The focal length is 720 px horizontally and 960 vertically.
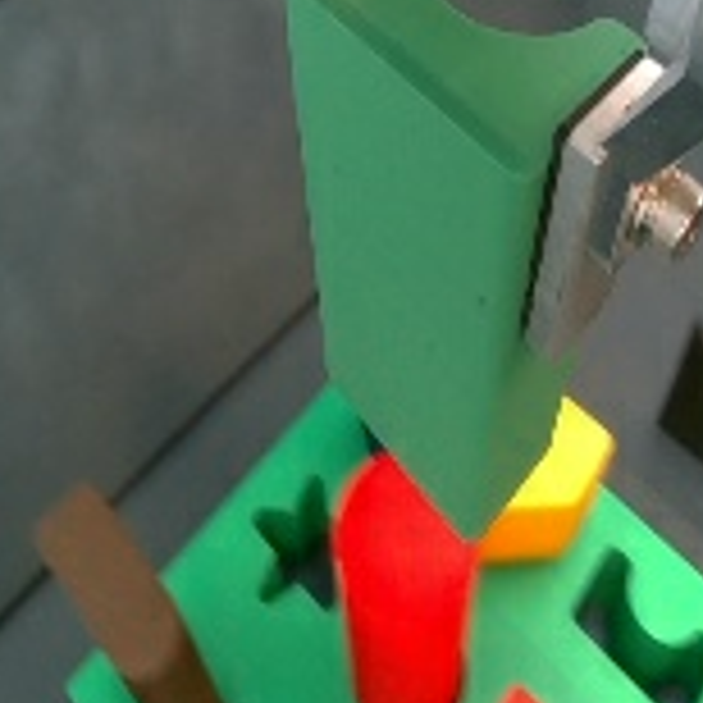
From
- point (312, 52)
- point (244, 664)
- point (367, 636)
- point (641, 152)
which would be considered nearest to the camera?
point (641, 152)

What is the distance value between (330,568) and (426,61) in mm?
304

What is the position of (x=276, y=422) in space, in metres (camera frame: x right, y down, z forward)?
(-0.046, 0.033, 0.451)

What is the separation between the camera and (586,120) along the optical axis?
0.106 metres

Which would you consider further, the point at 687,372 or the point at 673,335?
the point at 673,335

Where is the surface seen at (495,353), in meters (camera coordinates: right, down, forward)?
(0.027, 0.000, 0.134)

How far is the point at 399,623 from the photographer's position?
0.236 metres

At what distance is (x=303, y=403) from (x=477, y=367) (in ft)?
1.054

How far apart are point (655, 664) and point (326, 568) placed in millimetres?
172

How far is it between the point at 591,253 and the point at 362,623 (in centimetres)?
16.3

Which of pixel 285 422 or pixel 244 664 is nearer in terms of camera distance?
pixel 244 664

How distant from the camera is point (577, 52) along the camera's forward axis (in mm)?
119

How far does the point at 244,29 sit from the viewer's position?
459 mm

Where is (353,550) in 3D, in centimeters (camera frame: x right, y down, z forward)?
(0.1, 5.1, 24.5)

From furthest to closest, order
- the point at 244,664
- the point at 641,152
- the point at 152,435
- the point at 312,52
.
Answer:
the point at 152,435, the point at 244,664, the point at 312,52, the point at 641,152

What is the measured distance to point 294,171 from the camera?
480 mm

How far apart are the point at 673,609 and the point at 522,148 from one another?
11.07 inches

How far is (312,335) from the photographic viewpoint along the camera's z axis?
0.481 m

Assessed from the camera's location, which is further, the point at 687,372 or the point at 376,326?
the point at 687,372

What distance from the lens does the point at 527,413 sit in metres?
0.160

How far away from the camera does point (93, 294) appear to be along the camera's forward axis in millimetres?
419

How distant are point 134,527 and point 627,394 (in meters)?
0.307

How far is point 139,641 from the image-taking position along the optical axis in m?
0.236
